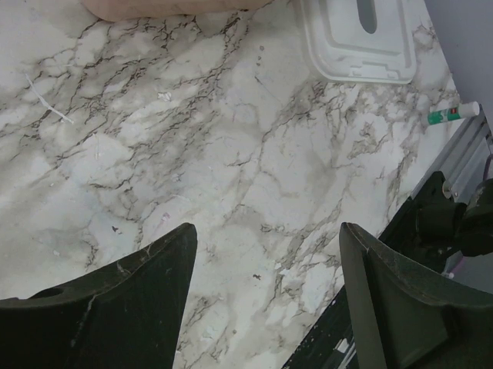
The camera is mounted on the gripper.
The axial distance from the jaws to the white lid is 31 centimetres.
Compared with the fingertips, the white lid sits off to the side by 9 centimetres to the right.
